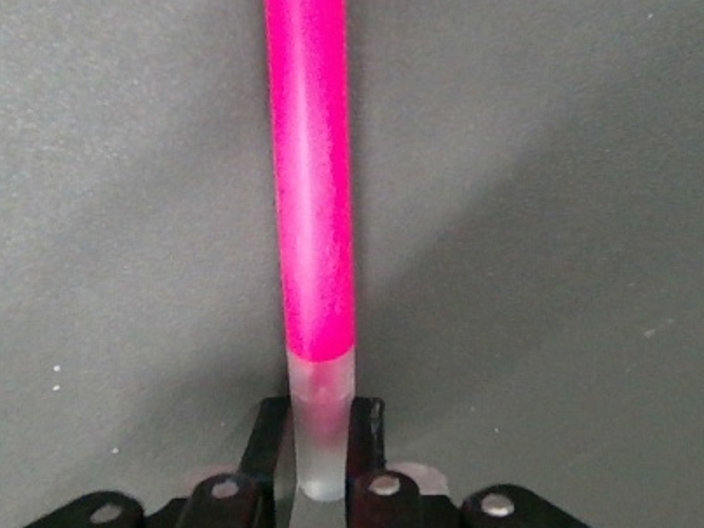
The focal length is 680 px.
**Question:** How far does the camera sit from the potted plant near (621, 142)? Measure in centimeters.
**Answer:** Potted plant not found

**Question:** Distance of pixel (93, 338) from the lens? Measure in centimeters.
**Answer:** 15.8 cm

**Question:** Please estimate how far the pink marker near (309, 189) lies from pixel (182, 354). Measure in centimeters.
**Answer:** 5.4 cm

